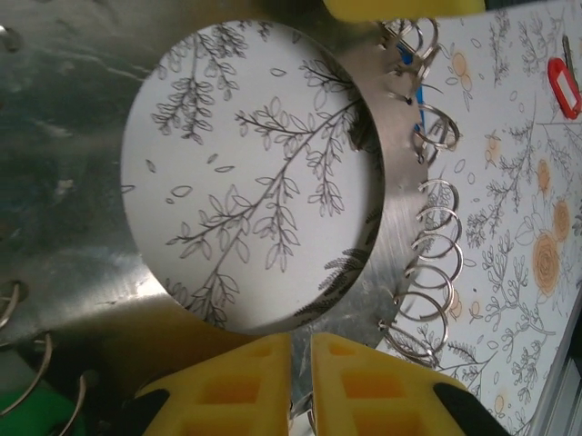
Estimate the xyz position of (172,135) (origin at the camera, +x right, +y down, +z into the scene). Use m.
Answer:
(-0.032, -0.022, 0.092)

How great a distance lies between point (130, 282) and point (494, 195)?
7.20 inches

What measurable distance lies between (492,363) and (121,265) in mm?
182

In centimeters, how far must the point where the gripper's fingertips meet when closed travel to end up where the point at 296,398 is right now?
2.5

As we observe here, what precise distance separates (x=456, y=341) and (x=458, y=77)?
0.421 feet

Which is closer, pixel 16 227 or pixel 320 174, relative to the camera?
pixel 16 227

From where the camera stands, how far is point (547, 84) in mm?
241

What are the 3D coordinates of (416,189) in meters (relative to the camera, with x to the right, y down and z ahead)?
(0.050, -0.012, 0.145)

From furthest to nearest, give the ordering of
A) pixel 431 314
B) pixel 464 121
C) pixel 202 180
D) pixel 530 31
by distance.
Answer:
pixel 530 31 → pixel 464 121 → pixel 431 314 → pixel 202 180

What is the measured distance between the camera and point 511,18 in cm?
21.4

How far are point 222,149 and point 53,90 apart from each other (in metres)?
0.041

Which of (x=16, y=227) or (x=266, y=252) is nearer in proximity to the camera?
(x=16, y=227)

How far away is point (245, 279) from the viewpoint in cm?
10.2

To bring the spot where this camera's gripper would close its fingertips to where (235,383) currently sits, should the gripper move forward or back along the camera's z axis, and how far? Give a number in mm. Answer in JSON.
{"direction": "back", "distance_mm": 22}

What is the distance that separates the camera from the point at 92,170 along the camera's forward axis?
81 mm

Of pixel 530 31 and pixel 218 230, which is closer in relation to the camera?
pixel 218 230

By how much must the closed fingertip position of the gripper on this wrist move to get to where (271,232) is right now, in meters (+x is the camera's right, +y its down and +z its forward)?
(-0.009, -0.030, 0.014)

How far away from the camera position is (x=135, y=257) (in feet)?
0.281

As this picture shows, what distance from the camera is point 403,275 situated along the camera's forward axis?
0.139 metres

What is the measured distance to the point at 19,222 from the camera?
0.073 meters

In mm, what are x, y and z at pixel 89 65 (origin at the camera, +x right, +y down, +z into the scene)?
(-48, -36, 82)

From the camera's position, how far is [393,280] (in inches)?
5.33

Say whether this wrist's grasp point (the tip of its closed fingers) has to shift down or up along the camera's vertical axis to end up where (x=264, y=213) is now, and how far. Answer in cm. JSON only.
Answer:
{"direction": "up", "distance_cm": 3.6}

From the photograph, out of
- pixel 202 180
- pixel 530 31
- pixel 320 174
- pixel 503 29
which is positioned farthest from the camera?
pixel 530 31

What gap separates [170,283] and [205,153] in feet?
0.119

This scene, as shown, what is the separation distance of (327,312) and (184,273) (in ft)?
0.163

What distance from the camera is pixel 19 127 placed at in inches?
2.89
